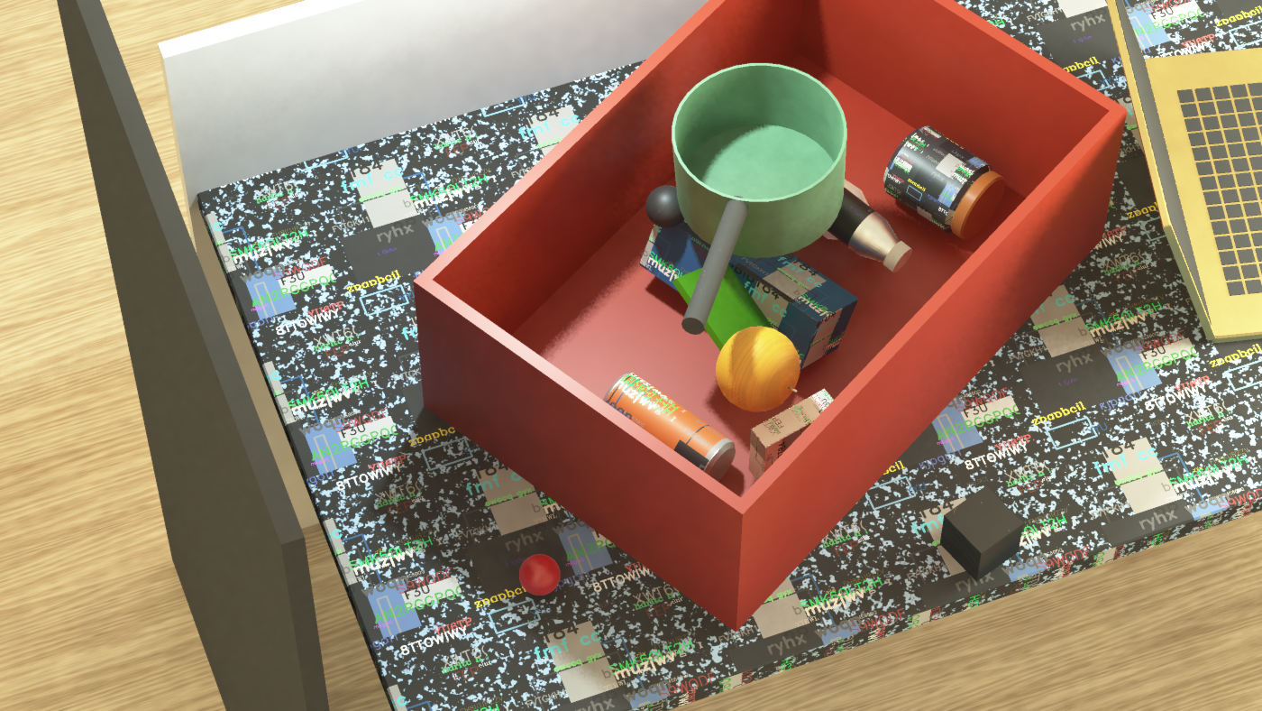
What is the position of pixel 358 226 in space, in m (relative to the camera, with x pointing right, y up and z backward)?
(-0.281, 0.132, -3.698)

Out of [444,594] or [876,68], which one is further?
[876,68]

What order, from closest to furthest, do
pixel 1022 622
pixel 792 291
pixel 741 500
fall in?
pixel 741 500, pixel 792 291, pixel 1022 622

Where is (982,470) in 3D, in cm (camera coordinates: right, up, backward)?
(34.6, -11.3, -353.8)

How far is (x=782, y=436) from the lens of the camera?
11.374 ft

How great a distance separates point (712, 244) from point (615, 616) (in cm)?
37.1

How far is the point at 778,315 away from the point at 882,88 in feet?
1.11

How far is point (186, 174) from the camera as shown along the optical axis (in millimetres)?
3688

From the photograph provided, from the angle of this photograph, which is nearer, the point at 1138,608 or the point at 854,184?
the point at 854,184

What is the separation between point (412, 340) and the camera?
3.62 meters

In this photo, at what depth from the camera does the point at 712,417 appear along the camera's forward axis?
3.57m

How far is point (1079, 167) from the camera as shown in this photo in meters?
3.49

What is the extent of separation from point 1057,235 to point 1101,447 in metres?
0.21

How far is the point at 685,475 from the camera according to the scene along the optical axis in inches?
129.14

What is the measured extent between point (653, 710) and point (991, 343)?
51.4 cm

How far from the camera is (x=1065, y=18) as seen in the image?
385.1 cm

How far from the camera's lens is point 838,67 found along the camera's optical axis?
3785mm

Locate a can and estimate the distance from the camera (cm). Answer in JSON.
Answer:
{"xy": [672, 424], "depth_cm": 350.1}
